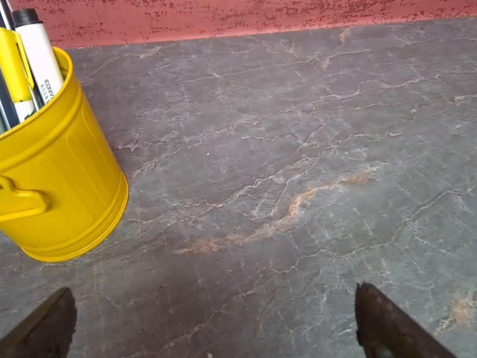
Prompt: So is the small yellow bucket-shaped cup seen at <67, 169> left of the fingers, or right of them? Reply in plain English.
Response: With respect to the fingers, the small yellow bucket-shaped cup seen at <67, 169> is located on the left.

Prompt: What is the lateral distance, with direction, from the gripper tips to the white marker seen at <39, 53>? [centimetres] A rough figure will do. Reply in plain English.
Response: The lateral shift required before the jaws line up with the white marker seen at <39, 53> is 11 centimetres left.

Prompt: Please estimate how far the small yellow bucket-shaped cup seen at <67, 169> lies ahead of the gripper tips along its pointing axis. [centimetres] A rough figure will do. Reply in plain English.
Response: The along-axis distance from the fingertips to the small yellow bucket-shaped cup seen at <67, 169> works out to 8 centimetres.

Prompt: Is moving up or moving down in the wrist cam view what aims the gripper at the white marker seen at <39, 53>? Reply in plain English.
Response: From the wrist cam's viewpoint, getting the tool on the white marker seen at <39, 53> means going up.

Prompt: How far does the hand need to go straight ahead to be even with the white marker seen at <39, 53>? [centimetres] A rough figure will do. Reply in plain English.
Response: The white marker seen at <39, 53> lies ahead of the gripper tips, along the gripper axis, by 12 centimetres.

